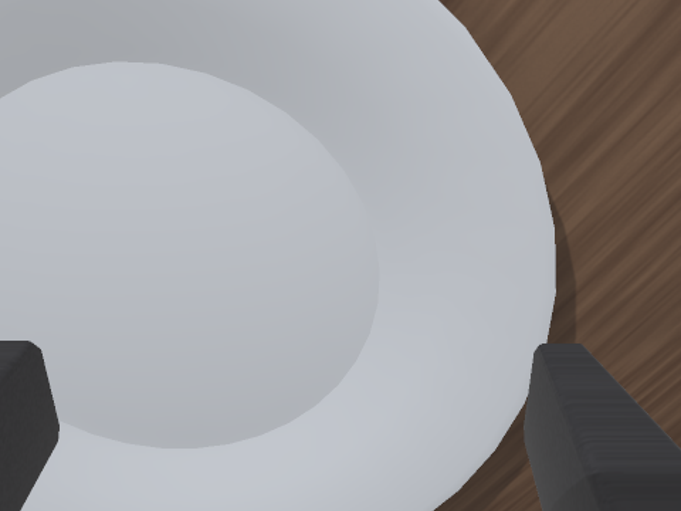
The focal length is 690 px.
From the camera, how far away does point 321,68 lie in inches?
6.35

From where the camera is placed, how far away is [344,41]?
155mm

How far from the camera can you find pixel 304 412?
0.216 meters

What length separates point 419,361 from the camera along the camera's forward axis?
200 mm

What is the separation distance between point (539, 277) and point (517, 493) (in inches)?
3.90

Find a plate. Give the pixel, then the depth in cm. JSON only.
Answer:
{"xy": [200, 210], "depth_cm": 18.5}

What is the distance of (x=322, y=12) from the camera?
0.151 metres

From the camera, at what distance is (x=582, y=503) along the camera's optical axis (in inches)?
2.68

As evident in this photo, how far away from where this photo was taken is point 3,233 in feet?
0.621

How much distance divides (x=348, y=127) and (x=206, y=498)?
0.129m

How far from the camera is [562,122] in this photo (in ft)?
0.577

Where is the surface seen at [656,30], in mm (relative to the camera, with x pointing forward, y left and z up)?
(165, -78, 56)

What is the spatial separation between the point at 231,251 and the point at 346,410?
0.061m

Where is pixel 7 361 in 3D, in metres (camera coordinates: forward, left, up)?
(0.085, 0.039, -0.012)

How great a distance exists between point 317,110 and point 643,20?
8.3cm
